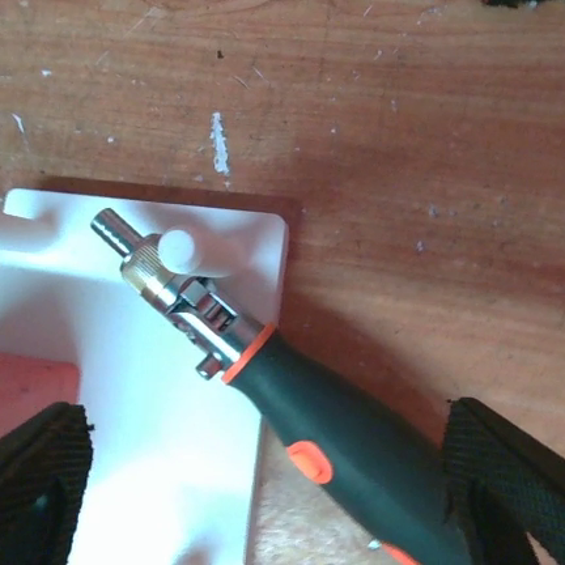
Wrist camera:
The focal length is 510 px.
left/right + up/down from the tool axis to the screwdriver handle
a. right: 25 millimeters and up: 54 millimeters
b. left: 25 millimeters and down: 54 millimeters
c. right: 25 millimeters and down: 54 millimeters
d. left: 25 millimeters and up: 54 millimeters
c.
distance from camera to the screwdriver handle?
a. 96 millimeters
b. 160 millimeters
b.
